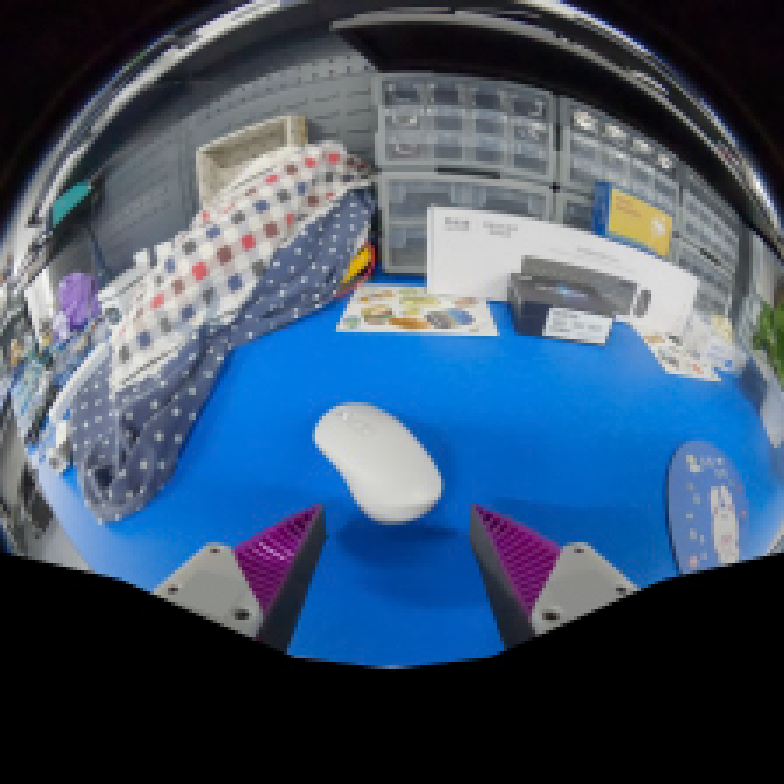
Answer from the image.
Input: Width of the mouse at (386,470) please. No need to be exact. Don't use digits.
Output: Six centimetres
Input: Camera-to-mouse at (386,470) range? No need to be exact. Don't use digits.
Output: Twenty centimetres
Input: So how far away from us is the patterned cloth at (215,267) in this picture? No need to be exact. Don't use digits.
Output: Thirty centimetres
